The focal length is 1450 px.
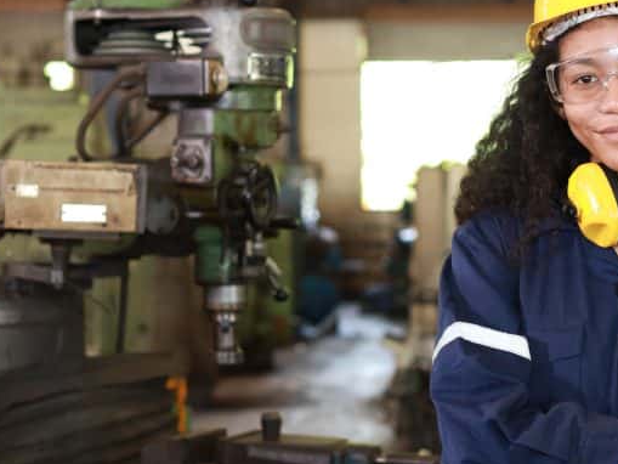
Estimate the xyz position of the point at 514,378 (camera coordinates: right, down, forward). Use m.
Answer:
(0.20, 0.14, 1.37)

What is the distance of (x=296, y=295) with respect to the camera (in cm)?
982

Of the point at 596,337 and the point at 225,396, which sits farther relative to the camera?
the point at 225,396

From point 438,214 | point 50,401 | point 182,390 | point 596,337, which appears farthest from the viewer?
point 438,214

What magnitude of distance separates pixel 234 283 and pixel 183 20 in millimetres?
478

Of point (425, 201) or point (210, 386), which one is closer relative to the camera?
point (425, 201)

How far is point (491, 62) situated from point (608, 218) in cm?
1075

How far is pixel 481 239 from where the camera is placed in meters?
1.47

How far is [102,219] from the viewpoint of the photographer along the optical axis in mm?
2371

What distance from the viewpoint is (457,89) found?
477 inches

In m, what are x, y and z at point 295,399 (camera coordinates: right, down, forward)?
(-0.07, 0.84, 7.25)

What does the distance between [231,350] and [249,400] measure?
15.5 ft

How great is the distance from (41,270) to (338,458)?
651 millimetres

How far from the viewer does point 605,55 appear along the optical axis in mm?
1451

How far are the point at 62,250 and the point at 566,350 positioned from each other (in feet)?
4.11

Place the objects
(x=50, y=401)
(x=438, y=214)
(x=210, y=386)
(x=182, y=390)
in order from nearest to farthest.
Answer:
(x=50, y=401) → (x=182, y=390) → (x=438, y=214) → (x=210, y=386)

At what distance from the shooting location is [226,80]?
2.49m

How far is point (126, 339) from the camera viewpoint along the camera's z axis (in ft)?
17.5

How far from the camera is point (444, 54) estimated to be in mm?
12021

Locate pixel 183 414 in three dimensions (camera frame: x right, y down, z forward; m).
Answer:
(-0.26, 0.38, 3.05)

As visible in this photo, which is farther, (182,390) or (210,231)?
(182,390)

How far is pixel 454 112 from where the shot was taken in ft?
40.1

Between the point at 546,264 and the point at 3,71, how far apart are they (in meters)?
6.87
